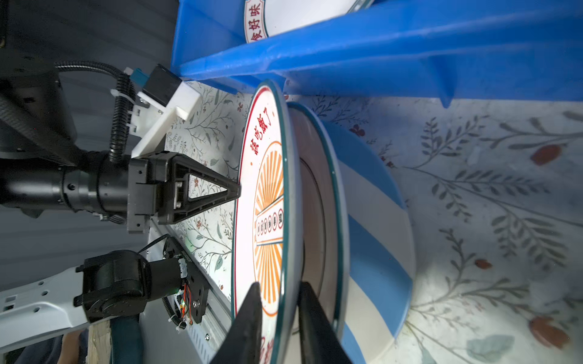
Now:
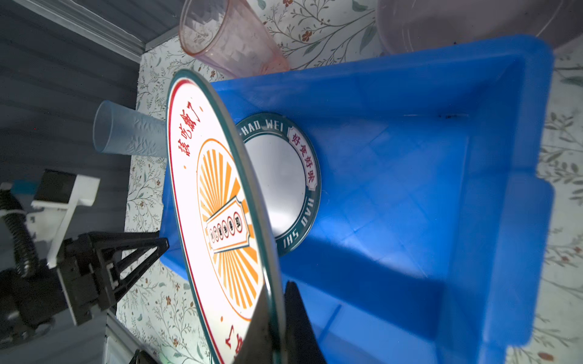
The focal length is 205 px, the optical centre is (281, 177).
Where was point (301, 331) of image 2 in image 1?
on the gripper
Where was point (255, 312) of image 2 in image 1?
moved
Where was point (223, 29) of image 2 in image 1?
out of view
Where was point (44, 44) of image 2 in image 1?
out of view
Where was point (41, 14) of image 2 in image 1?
out of view
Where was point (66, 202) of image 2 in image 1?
moved
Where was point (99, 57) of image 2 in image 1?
out of view
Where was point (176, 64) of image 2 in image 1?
out of view
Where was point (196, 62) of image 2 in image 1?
out of view
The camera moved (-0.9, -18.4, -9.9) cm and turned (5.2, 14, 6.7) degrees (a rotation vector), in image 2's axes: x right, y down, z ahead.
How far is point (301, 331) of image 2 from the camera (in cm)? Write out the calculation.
Same point in image 1: it moves with the camera, so can't triangulate
Estimated depth ≈ 6.5 cm
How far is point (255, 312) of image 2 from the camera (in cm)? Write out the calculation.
Same point in image 1: it moved, so can't triangulate
Estimated depth ≈ 6.8 cm
